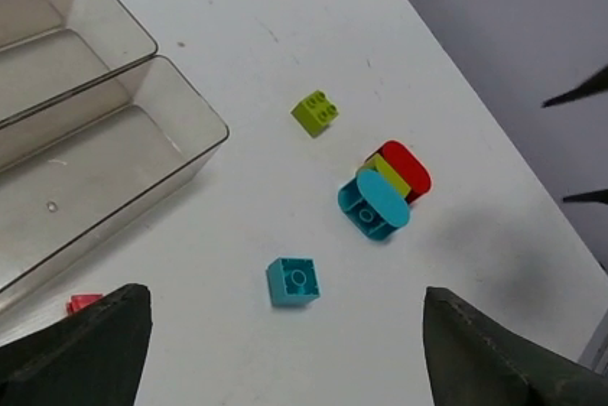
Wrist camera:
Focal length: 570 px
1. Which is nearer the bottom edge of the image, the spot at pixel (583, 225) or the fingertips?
the fingertips
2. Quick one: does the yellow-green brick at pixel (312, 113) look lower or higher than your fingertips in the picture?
higher
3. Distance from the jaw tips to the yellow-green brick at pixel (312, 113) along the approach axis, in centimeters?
34.3
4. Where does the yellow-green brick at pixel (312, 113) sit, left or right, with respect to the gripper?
right
